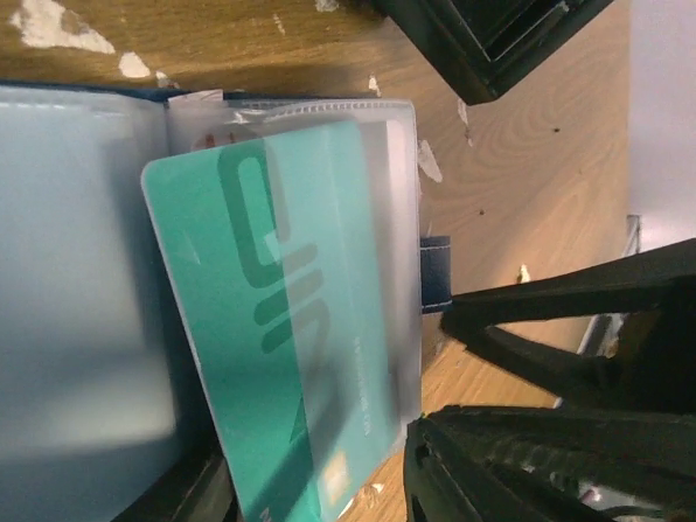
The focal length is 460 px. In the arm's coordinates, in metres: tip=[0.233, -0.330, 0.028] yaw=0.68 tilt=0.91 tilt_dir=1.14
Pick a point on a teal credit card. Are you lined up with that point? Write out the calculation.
Teal credit card: at (287, 339)
Where the gripper would land if it went straight down: (320, 448)
Offset right in the image ≈ -0.011 m
Offset up in the image ≈ 0.026 m
Image right, in the arm's axes = (cos(yaw), sin(yaw)) = (cos(0.68), sin(0.68)) = (0.778, 0.629)
Image up, in the arm's axes = (-sin(yaw), cos(yaw)) = (-0.629, 0.778)
Move = offset right × image right + offset up × image up = -0.011 × (0.778, 0.629) + 0.026 × (-0.629, 0.778) = (-0.025, 0.013) m
Target = tip + move = (0.233, -0.330) + (-0.025, 0.013) = (0.208, -0.317) m
Length of the move = √((-0.025)² + 0.013²) = 0.028 m
Lined up (within 0.02 m)? 0.028 ≥ 0.02, so no
